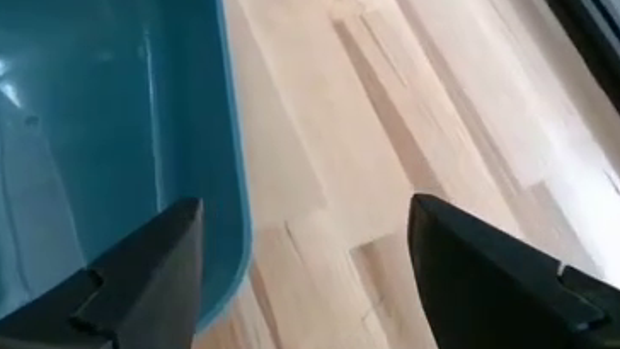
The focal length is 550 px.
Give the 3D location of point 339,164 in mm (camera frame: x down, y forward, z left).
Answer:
(-5, 266, -14)

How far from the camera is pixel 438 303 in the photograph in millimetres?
96

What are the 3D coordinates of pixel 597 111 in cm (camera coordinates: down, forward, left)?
(-3.6, 32.1, -16.0)

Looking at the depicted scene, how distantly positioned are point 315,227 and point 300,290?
29mm

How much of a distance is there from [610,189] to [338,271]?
0.525ft

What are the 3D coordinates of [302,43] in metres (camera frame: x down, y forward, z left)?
(-0.068, 0.282, 0.004)

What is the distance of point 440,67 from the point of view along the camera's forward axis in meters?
0.301

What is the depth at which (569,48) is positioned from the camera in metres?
0.331

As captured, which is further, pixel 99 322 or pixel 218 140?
pixel 218 140

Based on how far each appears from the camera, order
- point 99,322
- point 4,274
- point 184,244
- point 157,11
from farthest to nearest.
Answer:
point 157,11, point 4,274, point 184,244, point 99,322

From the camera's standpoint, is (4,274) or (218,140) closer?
(218,140)

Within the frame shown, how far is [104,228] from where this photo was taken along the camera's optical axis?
0.223 m

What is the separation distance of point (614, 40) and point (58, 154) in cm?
30.4

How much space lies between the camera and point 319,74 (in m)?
0.279

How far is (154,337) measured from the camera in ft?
0.240

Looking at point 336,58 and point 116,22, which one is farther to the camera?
point 336,58

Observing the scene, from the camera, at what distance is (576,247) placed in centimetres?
28.8

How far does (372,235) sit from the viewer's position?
0.259 meters

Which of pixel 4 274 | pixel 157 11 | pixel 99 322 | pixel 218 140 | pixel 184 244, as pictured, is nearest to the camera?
pixel 99 322

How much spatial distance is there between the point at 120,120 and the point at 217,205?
3.35 inches

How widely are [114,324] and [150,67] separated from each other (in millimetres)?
207

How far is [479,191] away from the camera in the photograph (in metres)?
0.283

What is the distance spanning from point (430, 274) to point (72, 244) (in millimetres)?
167
